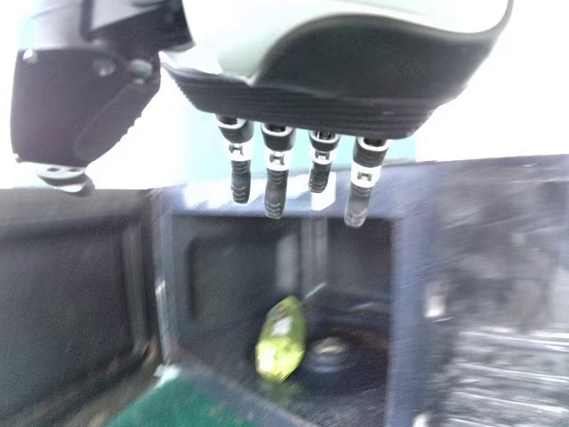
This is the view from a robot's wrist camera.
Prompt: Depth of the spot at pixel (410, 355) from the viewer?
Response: 7 inches

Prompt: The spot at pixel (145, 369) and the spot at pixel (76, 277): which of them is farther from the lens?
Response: the spot at pixel (145, 369)

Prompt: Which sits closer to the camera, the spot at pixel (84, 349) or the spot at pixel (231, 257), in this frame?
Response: the spot at pixel (84, 349)

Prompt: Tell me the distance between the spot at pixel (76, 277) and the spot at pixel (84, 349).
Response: 3 inches

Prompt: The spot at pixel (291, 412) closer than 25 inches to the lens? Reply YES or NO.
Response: YES

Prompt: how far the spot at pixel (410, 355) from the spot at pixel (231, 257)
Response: 13 inches

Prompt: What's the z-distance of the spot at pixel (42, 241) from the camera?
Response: 10 inches

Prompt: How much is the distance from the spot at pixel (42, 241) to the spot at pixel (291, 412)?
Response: 12 inches

